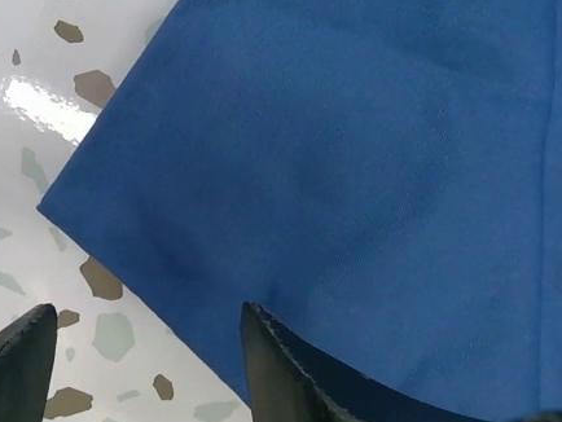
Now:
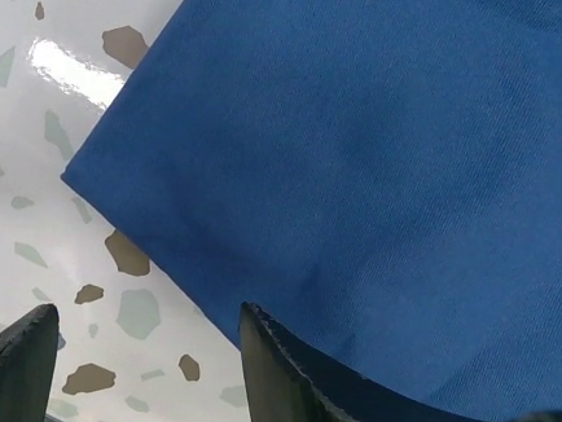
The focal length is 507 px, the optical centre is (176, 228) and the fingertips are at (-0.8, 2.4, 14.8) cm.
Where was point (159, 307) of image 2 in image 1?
[133, 329]
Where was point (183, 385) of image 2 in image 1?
[157, 404]
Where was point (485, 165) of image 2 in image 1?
[416, 188]
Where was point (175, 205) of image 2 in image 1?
[145, 231]
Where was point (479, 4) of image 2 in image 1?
[401, 50]
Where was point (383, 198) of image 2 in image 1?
[330, 220]
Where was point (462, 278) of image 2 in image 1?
[410, 291]
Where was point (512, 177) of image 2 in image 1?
[440, 198]
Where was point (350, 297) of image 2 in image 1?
[305, 311]
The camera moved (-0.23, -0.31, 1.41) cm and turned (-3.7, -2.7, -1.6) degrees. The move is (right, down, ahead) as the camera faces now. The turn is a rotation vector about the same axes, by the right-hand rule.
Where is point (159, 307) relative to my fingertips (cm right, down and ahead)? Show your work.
In image 1: (133, 329)
Lens distortion: small
Corrected for the turn = (133, 329) rotated by (3.7, 2.7, 1.6) degrees = (155, 294)
Shift in y = 294 - 307 = -13 px
Pixels from centre = 294 - 228 = 66 px
Depth = (focal length * move down - pixels from centre * move ahead) / shift = (507 * (-0.31) - 66 * 1.41) / (-13) = (-157.17 - 93.06) / (-13) = -250.23 / (-13) = 19.2 cm
Right of the camera = (x - centre x) * depth / focal length = (159 - 176) * 19.2 / 507 = -0.6 cm
Down from the camera = (y - centre y) * depth / focal length = (307 - 228) * 19.2 / 507 = 3.0 cm
From the fingertips = (right, down, depth) - fingertips = (-0.6, 3.0, 19.2) - (-0.8, 2.4, 14.8) = (0.2, 0.6, 4.4) cm
Is that point where the fingertips would close? no
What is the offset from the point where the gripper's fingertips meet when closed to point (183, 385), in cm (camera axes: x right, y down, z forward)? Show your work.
In image 1: (157, 404)
Lens distortion: small
Corrected for the turn = (157, 404) rotated by (3.7, 2.7, 1.6) degrees = (177, 368)
Shift in y = 368 - 385 = -17 px
Pixels from centre = 368 - 228 = 140 px
Depth = (focal length * move down - pixels from centre * move ahead) / shift = (507 * (-0.31) - 140 * 1.41) / (-17) = (-157.17 - 197.4) / (-17) = -354.57 / (-17) = 20.9 cm
Right of the camera = (x - centre x) * depth / focal length = (183 - 176) * 20.9 / 507 = 0.3 cm
Down from the camera = (y - centre y) * depth / focal length = (385 - 228) * 20.9 / 507 = 6.5 cm
From the fingertips = (right, down, depth) - fingertips = (0.3, 6.5, 20.9) - (-0.8, 2.4, 14.8) = (1.1, 4.1, 6.1) cm
Is that point where the fingertips would close? no
